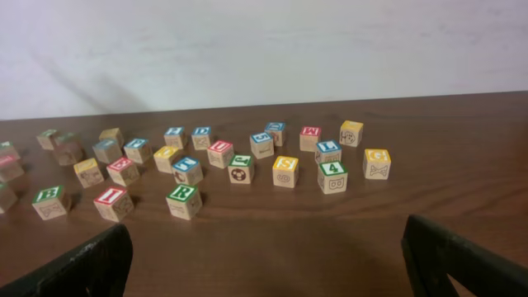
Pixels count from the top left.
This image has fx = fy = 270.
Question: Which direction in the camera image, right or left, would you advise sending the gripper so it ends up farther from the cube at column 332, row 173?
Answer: Left.

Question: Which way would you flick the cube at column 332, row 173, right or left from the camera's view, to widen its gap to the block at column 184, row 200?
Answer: Right.

